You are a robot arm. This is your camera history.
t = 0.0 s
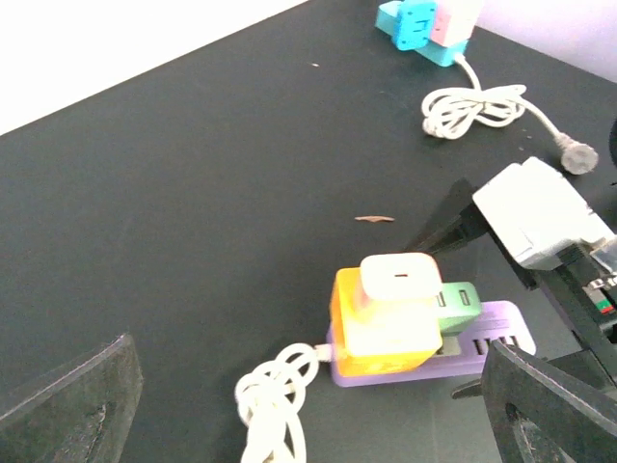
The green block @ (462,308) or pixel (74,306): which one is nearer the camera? the green block @ (462,308)
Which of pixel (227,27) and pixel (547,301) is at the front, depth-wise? pixel (547,301)
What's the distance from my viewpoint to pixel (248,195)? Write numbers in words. forty-one centimetres
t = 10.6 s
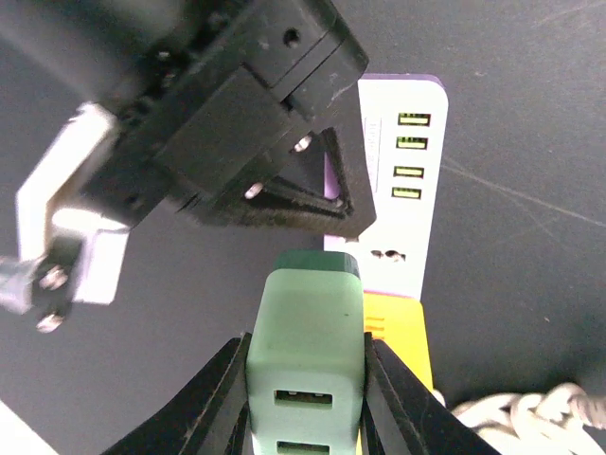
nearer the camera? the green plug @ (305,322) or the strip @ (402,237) the green plug
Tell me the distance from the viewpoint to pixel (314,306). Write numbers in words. nine centimetres
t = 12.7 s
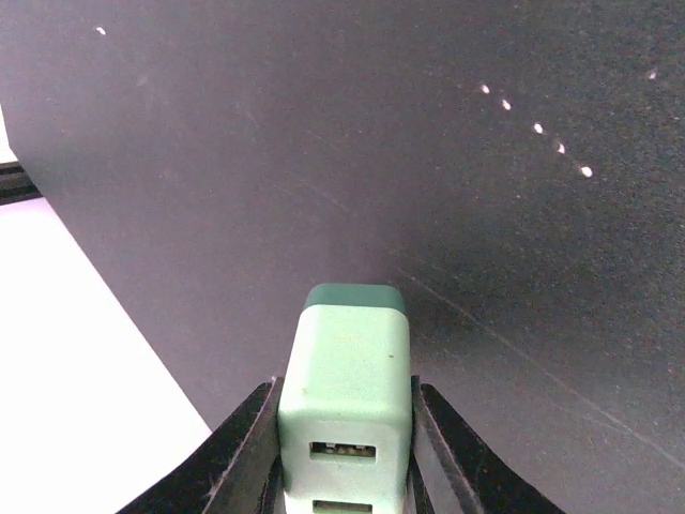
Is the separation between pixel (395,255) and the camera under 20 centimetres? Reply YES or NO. YES
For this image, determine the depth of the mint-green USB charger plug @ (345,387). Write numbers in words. eight centimetres
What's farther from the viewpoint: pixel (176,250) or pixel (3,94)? pixel (3,94)
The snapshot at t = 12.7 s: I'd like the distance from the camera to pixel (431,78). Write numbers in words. nine centimetres
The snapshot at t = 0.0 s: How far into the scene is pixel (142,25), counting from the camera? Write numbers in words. fifty centimetres
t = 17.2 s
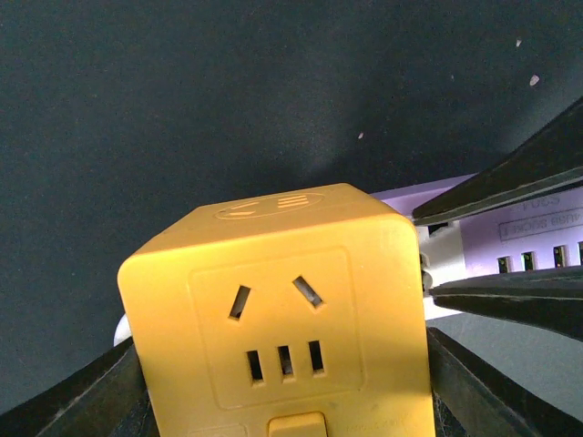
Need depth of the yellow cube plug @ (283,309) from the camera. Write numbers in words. seven centimetres
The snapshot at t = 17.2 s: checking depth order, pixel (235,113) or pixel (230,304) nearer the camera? pixel (230,304)
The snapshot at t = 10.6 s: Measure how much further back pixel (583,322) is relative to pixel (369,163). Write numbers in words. four centimetres
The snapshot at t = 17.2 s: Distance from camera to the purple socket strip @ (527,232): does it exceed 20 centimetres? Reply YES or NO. NO
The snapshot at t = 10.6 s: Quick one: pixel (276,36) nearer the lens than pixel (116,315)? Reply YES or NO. YES
